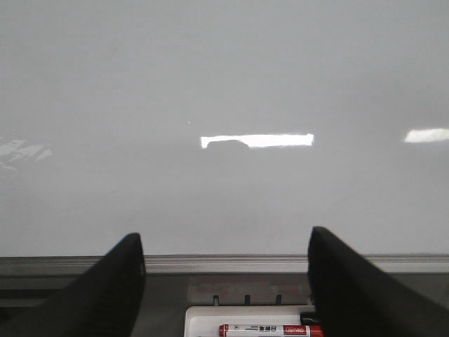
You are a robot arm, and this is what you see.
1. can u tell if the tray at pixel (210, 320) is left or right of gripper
left
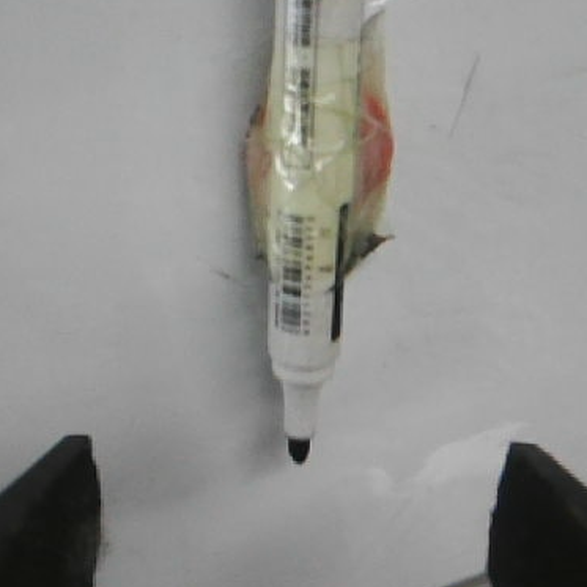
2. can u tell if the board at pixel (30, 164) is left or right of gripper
left
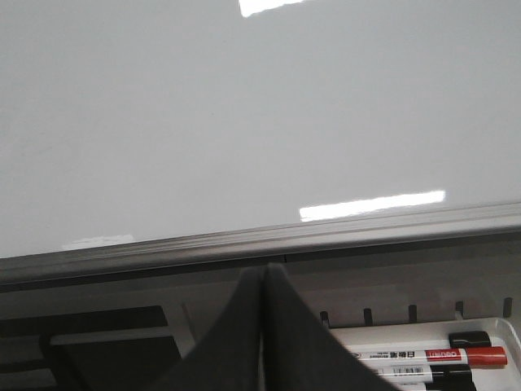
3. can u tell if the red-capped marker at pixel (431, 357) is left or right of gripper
right
